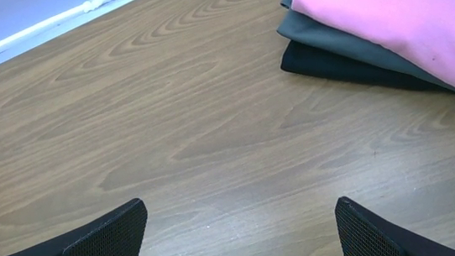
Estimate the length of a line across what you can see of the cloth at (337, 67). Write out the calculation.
Physical span ≈ 15.2 cm
Endpoints: (284, 54), (426, 90)
Span in pixels = sqrt((426 - 284)^2 + (90 - 54)^2) = 146 px
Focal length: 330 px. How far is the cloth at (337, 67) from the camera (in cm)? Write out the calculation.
Depth = focal length * physical span / span in pixels = 330 * 15.2 / 146 = 34.4 cm
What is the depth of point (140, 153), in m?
0.411
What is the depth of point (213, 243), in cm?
37.2
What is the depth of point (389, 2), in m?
0.278
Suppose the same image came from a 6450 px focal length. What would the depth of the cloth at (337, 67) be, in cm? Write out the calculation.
Depth = focal length * physical span / span in pixels = 6450 * 15.2 / 146 = 671.5 cm
